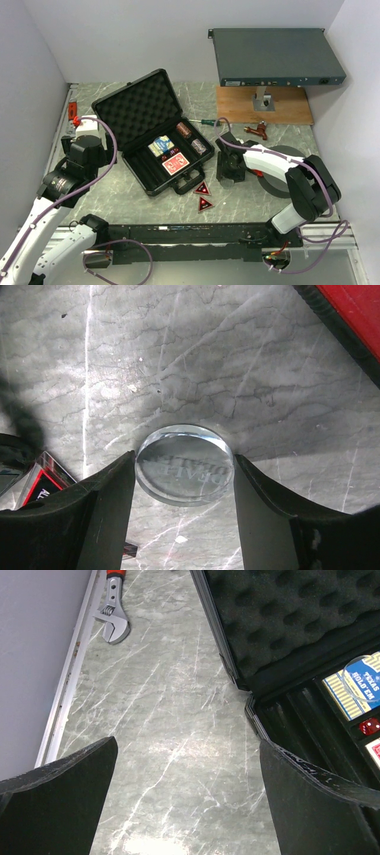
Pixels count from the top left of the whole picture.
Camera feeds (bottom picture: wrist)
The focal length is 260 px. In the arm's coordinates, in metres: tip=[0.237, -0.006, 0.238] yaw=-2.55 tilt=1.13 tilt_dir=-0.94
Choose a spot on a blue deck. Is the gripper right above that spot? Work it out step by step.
Blue deck: at (361, 686)
Spot straight below the gripper: (206, 764)
Offset right in the image: about 0.210 m
Offset up in the image: about 0.101 m
Image right, in the arm's axes = (cos(yaw), sin(yaw)) = (cos(-2.55), sin(-2.55)) = (-0.830, -0.558)
Image up, in the arm's axes = (-sin(yaw), cos(yaw)) = (0.558, -0.830)
Move = offset right * image right + offset up * image up = 0.210 * (-0.830, -0.558) + 0.101 * (0.558, -0.830) = (-0.118, -0.201) m
Goal = tip + move = (0.237, -0.006) + (-0.118, -0.201) = (0.119, -0.207) m
Distance to move = sqrt((-0.118)^2 + (-0.201)^2) = 0.233 m
Lined up (within 0.02 m)? 0.233 >= 0.02, so no
